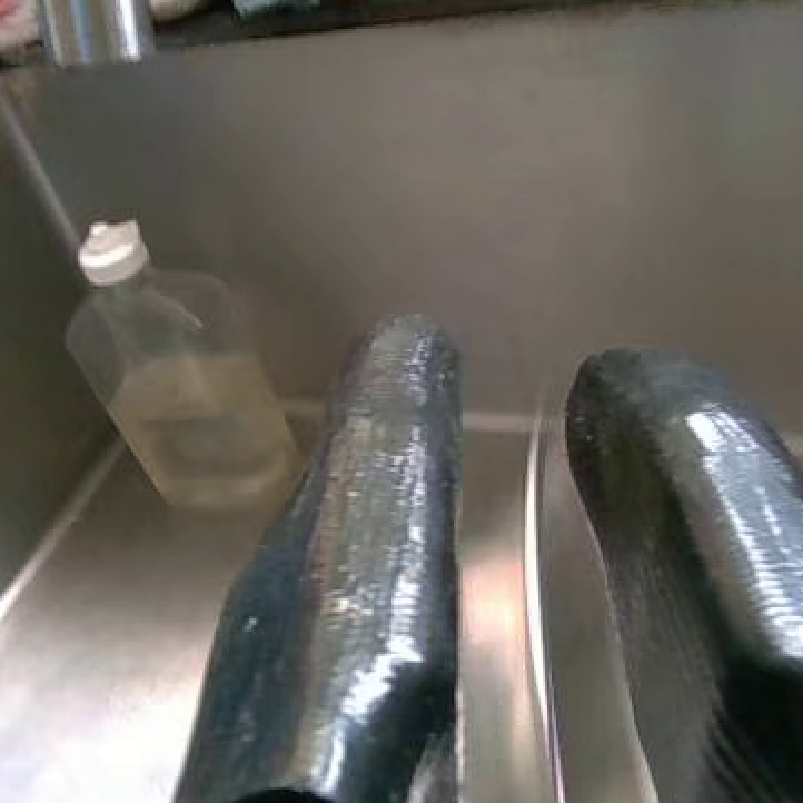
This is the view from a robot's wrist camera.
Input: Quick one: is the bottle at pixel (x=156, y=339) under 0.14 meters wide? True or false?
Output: True.
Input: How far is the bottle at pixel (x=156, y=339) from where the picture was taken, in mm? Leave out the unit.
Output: 422
